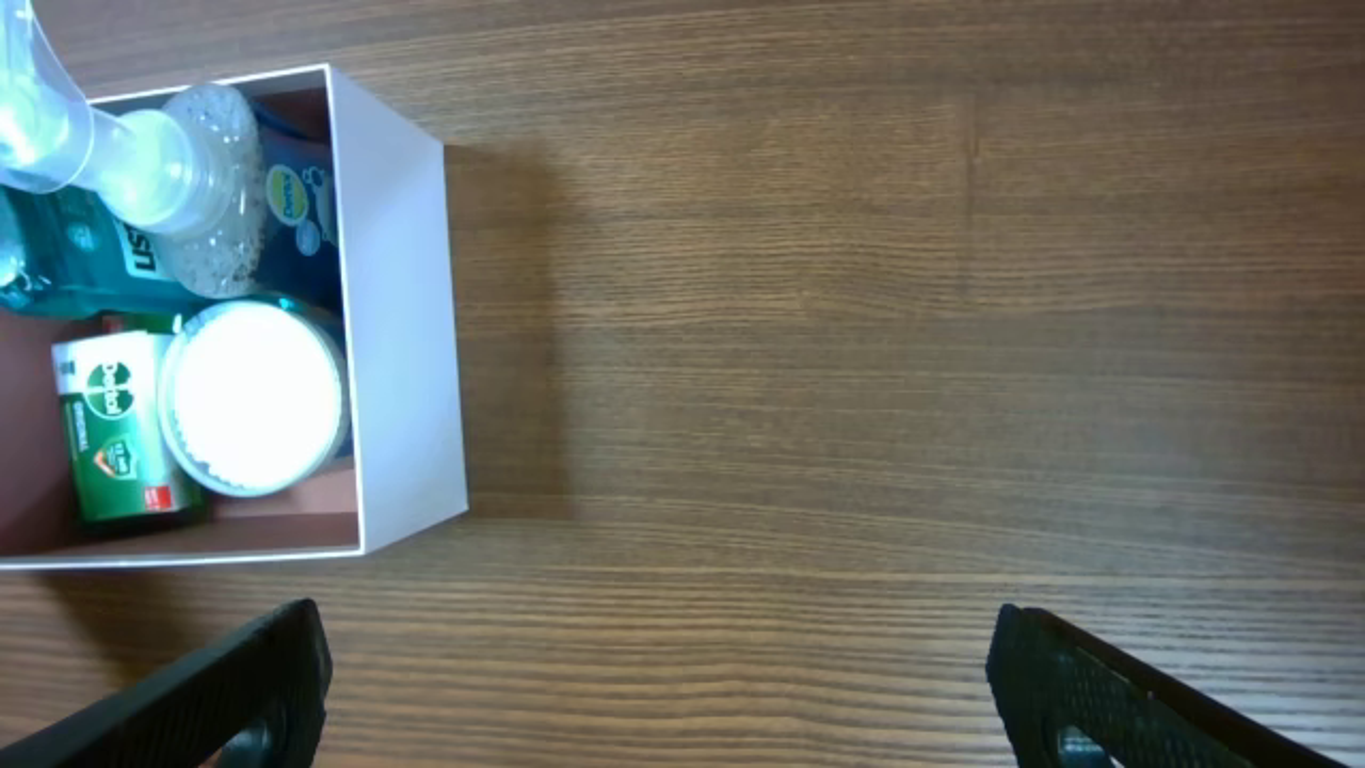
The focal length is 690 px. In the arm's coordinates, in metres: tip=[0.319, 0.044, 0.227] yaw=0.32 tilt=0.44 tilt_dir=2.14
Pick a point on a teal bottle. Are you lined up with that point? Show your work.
Teal bottle: pixel (82, 267)
Spot straight below the gripper: (736, 454)
Error right in the image ≈ -0.238 m
Error up in the image ≈ 0.076 m
Image right, in the arm's axes = (cos(yaw), sin(yaw)) = (cos(0.32), sin(0.32)) = (0.949, 0.315)
Image up, in the arm's axes = (-sin(yaw), cos(yaw)) = (-0.315, 0.949)
Move = error right · image right + error up · image up = -0.238 · (0.949, 0.315) + 0.076 · (-0.315, 0.949) = (-0.250, -0.003) m
New position = tip + move = (0.319, 0.044) + (-0.250, -0.003) = (0.069, 0.041) m
Distance to move = √((-0.250)² + (-0.003)²) = 0.250 m
Lined up (within 0.02 m)? 0.250 ≥ 0.02, so no
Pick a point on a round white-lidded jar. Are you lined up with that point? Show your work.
Round white-lidded jar: pixel (252, 406)
Spot straight below the gripper: (736, 454)
Error right in the image ≈ -0.197 m
Error up in the image ≈ 0.023 m
Image right, in the arm's axes = (cos(yaw), sin(yaw)) = (cos(0.32), sin(0.32)) = (0.949, 0.315)
Image up, in the arm's axes = (-sin(yaw), cos(yaw)) = (-0.315, 0.949)
Move = error right · image right + error up · image up = -0.197 · (0.949, 0.315) + 0.023 · (-0.315, 0.949) = (-0.194, -0.040) m
New position = tip + move = (0.319, 0.044) + (-0.194, -0.040) = (0.125, 0.004) m
Distance to move = √((-0.194)² + (-0.040)²) = 0.198 m
Lined up (within 0.02 m)? 0.198 ≥ 0.02, so no
